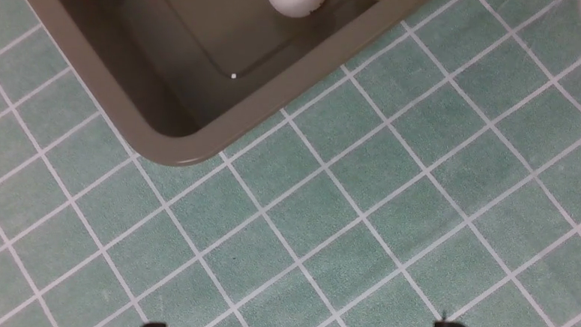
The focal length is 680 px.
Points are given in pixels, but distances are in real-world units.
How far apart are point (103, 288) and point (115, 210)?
0.162 feet

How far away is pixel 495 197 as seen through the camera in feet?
1.322

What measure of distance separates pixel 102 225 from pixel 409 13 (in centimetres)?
22.6

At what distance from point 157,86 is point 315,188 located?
4.80 inches

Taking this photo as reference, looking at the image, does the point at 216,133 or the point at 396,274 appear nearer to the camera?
the point at 216,133

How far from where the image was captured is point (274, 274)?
40.4 cm

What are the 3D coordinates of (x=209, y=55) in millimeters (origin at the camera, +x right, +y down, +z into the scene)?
(-53, -71, 449)

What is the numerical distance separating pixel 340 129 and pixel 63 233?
187 mm

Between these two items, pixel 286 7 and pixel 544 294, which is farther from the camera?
pixel 286 7

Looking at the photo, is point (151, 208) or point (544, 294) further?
point (151, 208)

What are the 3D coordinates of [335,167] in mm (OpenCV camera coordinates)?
(28, 3, 419)

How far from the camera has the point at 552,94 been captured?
1.370 ft

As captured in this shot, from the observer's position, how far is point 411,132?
42.0 centimetres

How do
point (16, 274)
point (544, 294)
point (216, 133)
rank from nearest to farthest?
point (216, 133), point (544, 294), point (16, 274)

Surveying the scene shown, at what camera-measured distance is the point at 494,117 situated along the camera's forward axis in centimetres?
41.7

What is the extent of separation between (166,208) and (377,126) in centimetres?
14.2

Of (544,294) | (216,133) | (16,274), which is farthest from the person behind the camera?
(16,274)

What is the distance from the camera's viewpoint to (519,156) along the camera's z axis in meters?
0.409

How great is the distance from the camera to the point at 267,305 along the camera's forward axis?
0.399 meters

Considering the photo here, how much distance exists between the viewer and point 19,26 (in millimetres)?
472

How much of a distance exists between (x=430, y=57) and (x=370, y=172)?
3.32 inches

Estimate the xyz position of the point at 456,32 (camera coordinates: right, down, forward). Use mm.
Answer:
(105, -83, 436)

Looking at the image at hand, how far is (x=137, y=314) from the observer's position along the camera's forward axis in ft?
1.331
